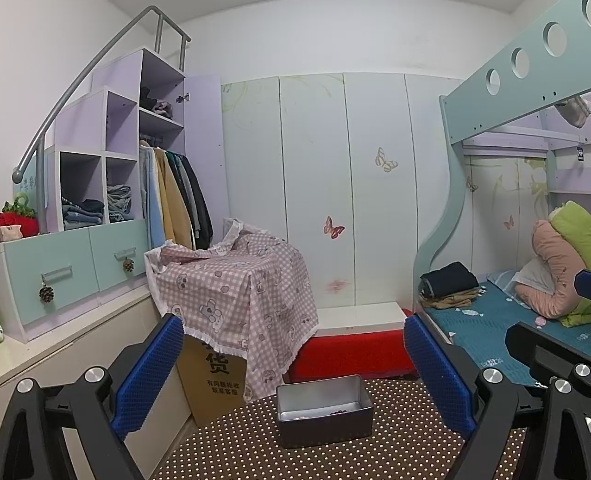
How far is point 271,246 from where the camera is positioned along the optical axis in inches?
58.25

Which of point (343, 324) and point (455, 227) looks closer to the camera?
point (343, 324)

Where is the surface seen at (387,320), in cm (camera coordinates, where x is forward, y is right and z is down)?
(148.7, 51.0, 44.6)

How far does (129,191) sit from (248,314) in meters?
0.80

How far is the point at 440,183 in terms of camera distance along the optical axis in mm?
1609

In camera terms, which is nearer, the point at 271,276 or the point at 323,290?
the point at 271,276

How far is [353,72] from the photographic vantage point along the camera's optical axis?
1.58 metres

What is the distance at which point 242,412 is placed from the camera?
45.9cm

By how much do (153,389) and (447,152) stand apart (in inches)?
74.56

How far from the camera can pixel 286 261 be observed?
4.757ft

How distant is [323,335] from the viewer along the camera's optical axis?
148.3 cm

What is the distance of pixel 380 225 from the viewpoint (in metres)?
1.69

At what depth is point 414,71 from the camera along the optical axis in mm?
1541

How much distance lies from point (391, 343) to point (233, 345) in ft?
2.86

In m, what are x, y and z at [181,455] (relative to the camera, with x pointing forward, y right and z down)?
(0.336, -0.182, 0.345)

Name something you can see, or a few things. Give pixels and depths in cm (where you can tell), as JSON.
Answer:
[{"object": "pink checked cloth", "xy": [244, 292], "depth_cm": 100.1}, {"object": "red step", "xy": [350, 354], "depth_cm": 144.0}, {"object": "grey metal box", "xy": [324, 411]}, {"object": "bunk bed", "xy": [571, 334]}, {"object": "white counter", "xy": [17, 376]}]

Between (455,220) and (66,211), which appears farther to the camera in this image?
(455,220)

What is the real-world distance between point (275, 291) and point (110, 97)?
1.14 meters
